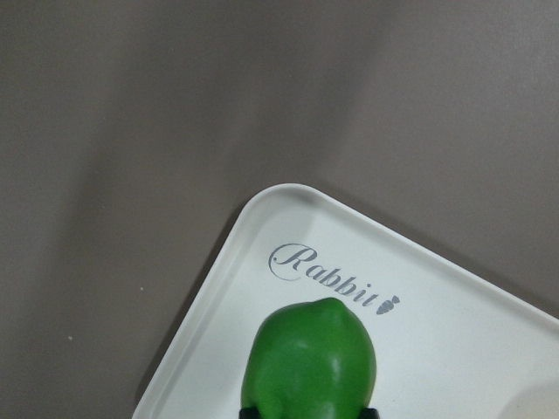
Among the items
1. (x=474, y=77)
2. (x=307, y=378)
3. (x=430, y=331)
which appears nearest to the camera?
(x=307, y=378)

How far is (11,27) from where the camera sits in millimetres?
259

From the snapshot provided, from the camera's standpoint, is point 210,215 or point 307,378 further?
point 210,215

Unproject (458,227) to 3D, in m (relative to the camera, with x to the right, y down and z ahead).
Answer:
(0.114, 0.010, 0.260)

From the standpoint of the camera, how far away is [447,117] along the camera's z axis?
252 millimetres

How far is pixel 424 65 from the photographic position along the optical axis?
24.9cm

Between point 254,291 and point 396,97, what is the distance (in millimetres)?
154

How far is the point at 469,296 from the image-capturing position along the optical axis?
26.4cm

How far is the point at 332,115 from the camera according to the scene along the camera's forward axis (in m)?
0.255

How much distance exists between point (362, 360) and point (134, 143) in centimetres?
19.6

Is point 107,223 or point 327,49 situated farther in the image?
point 107,223

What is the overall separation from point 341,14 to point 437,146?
100 millimetres

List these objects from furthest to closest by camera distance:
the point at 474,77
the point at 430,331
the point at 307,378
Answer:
1. the point at 430,331
2. the point at 474,77
3. the point at 307,378

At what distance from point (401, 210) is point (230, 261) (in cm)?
11.5

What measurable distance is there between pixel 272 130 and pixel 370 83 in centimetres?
6.7

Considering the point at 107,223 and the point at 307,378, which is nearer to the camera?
the point at 307,378

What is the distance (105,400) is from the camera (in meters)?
0.286

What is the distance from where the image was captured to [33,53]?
0.260m

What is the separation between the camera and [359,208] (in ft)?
0.858

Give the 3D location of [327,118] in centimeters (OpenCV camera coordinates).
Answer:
(3.0, -5.9, 25.6)

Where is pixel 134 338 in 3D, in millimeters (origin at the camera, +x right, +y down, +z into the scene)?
(-100, 87, 280)

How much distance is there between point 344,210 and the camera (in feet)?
0.832

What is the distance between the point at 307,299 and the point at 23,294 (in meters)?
0.197
